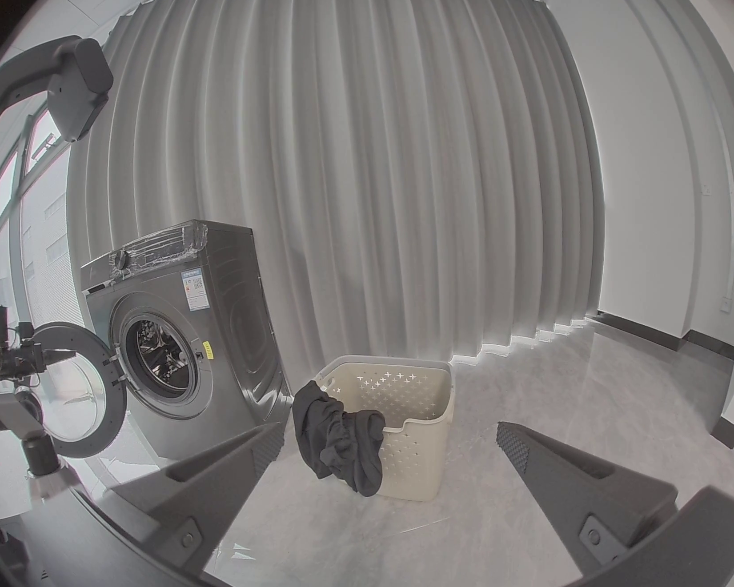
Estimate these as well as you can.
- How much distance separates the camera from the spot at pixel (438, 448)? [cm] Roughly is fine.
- 43 cm
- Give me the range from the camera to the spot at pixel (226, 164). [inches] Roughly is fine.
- 36 in
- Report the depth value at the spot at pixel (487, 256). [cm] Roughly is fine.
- 114 cm
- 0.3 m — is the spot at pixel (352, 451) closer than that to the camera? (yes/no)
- no
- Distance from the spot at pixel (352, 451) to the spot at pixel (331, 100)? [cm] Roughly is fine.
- 130 cm
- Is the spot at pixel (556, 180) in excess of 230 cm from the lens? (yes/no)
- no
